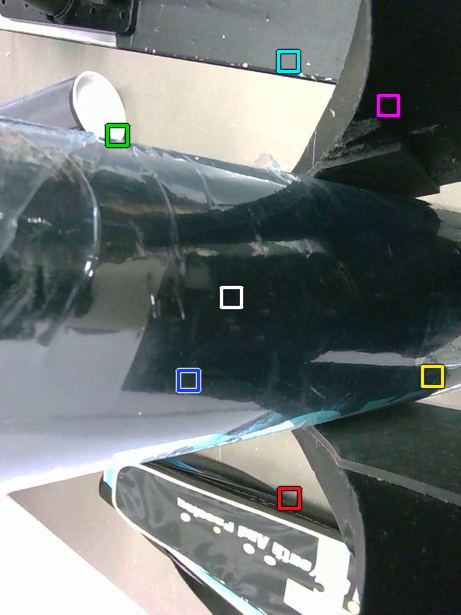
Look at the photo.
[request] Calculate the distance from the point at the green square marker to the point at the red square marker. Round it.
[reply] It's about 42 cm.
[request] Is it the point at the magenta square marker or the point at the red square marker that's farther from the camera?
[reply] The point at the red square marker sits farther back.
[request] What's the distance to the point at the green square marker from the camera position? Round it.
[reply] 39 cm or so.
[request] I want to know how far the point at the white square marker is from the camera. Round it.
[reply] 6 cm or so.
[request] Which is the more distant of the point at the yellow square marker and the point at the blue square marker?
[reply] The point at the yellow square marker.
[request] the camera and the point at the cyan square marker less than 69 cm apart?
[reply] Yes.
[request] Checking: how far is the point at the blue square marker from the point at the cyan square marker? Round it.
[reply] About 33 cm, straight-line.
